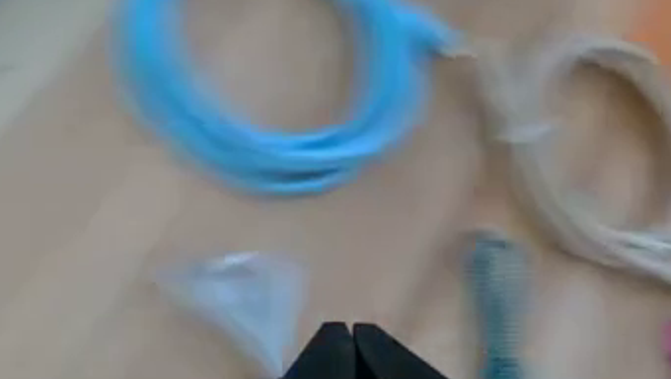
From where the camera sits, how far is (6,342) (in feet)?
0.739

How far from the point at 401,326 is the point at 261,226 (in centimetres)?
8.0

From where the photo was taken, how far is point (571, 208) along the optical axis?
1.079 ft

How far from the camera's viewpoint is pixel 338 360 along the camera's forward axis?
8.8 centimetres

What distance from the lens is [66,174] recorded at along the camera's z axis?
25.2 centimetres

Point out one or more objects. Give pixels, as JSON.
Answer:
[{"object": "white cable", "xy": [533, 168]}]

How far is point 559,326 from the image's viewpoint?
1.081 feet

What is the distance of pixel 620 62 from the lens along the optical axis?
0.378 m

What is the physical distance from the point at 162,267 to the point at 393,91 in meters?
0.135

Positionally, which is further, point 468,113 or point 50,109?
point 468,113

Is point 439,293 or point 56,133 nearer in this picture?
point 56,133

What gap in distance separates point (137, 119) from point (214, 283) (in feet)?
0.265

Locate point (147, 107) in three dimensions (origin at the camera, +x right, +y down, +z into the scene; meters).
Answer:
(-0.081, -0.035, 0.270)

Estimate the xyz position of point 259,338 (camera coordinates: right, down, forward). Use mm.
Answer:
(-30, 58, 243)

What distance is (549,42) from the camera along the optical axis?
0.359 m

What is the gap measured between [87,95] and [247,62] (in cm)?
7.5

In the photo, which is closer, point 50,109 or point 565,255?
point 50,109

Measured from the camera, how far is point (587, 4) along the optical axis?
409mm
